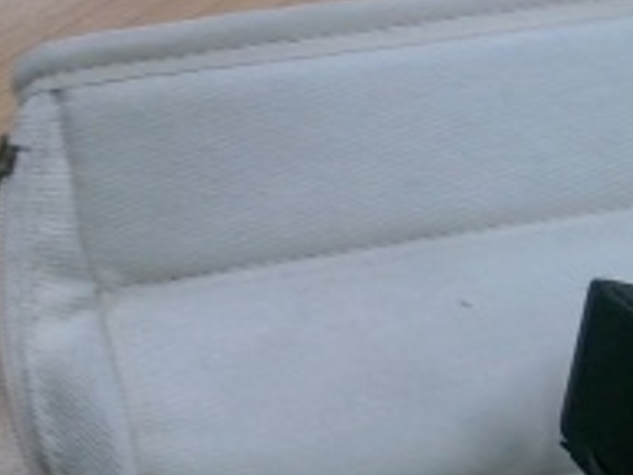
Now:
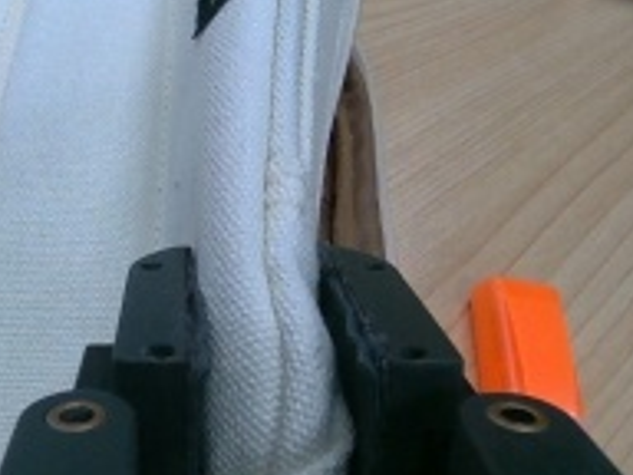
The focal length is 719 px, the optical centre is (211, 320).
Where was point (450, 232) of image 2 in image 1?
out of view
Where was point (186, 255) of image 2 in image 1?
moved
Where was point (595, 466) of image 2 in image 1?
on the gripper
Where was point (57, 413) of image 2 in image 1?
on the gripper
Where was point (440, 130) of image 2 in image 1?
out of view
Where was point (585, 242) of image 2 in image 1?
out of view
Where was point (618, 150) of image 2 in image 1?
out of view
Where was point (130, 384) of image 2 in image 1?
on the gripper
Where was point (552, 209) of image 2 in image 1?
out of view
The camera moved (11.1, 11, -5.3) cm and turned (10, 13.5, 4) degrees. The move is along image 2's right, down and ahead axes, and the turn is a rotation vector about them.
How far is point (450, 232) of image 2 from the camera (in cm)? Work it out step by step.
In image 1: out of view, so can't triangulate
Estimated depth ~ 21.9 cm
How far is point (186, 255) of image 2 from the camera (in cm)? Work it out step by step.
In image 1: it moved, so can't triangulate
Estimated depth ~ 10.8 cm
